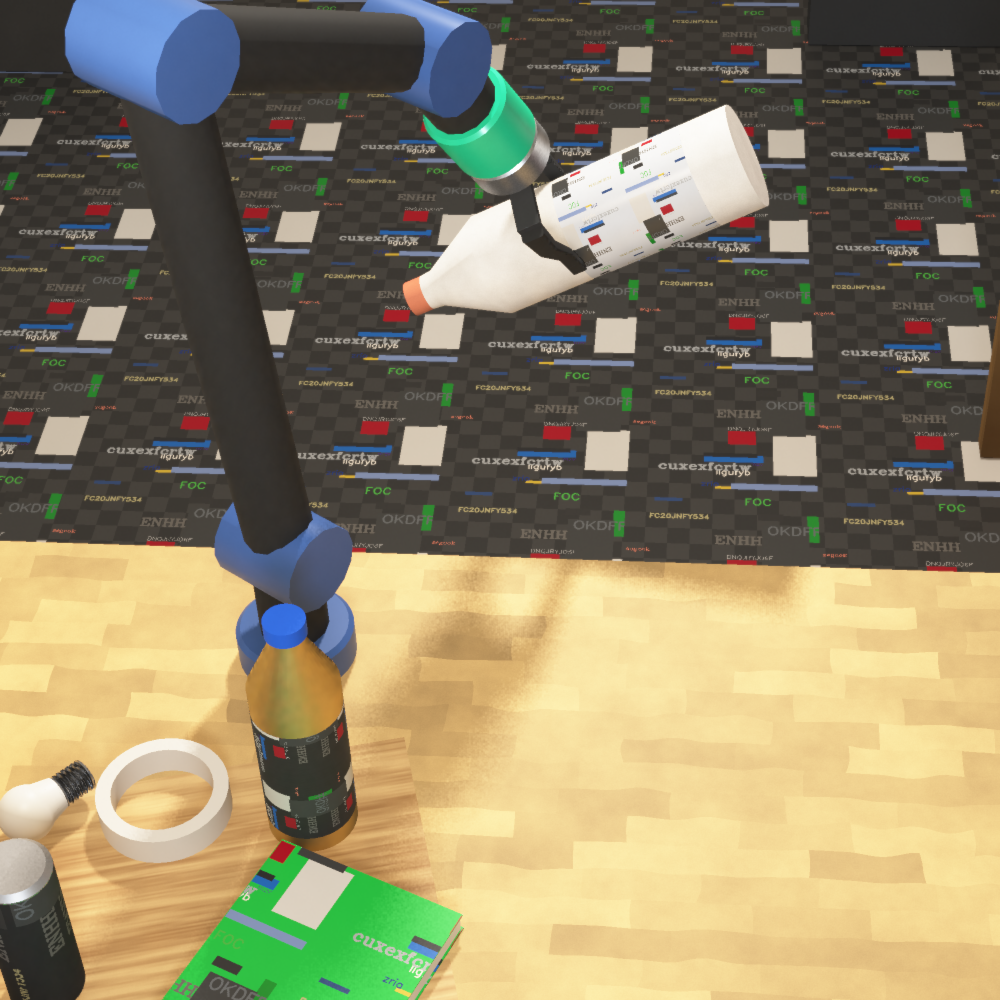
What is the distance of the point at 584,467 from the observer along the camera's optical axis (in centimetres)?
283.9

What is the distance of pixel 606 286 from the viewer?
3.13 metres

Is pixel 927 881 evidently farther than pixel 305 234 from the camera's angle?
No

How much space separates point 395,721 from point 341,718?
157 mm

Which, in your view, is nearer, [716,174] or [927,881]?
[927,881]

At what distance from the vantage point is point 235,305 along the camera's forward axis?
140.9cm

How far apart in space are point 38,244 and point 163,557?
1.59 m

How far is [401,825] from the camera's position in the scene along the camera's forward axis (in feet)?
5.14

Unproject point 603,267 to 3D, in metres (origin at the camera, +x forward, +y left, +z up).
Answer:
(1.749, -0.085, 0.191)

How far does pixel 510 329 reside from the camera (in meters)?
3.06

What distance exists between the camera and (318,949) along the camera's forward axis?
1470 mm

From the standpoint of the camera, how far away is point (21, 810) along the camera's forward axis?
154.0cm

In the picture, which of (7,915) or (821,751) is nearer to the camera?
(7,915)

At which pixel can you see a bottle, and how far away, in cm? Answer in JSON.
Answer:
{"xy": [602, 217], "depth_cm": 171.9}

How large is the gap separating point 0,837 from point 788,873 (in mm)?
577

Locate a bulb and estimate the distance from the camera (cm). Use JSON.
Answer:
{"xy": [43, 802], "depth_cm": 154.9}

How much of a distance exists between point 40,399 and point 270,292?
0.38 metres

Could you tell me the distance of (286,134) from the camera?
136.21 inches

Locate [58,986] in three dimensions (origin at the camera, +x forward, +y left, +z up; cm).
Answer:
(143.8, 29.8, -32.8)
